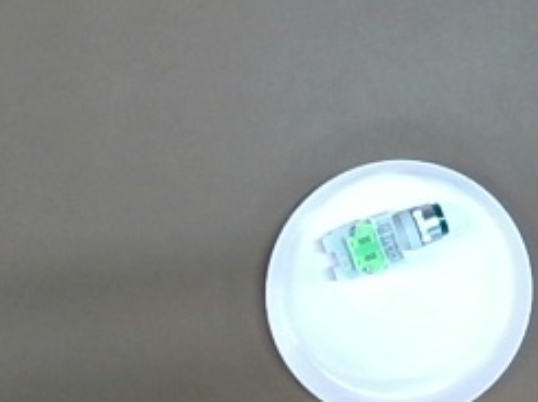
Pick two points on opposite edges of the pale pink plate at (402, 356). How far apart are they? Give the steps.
Physical size: about 18.7 cm
Edge pixels: (264, 292), (532, 292)
Apparent size = 532 - 264 = 268 px
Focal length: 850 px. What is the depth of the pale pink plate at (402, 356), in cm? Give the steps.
Distance from the camera = focal length * physical size / apparent size = 850 * 18.7 / 268 = 59.3 cm
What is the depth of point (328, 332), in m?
0.608
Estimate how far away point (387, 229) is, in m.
0.572
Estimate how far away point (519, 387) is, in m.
0.615
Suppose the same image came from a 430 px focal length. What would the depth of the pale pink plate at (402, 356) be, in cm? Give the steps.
Distance from the camera = focal length * physical size / apparent size = 430 * 18.7 / 268 = 30.0 cm
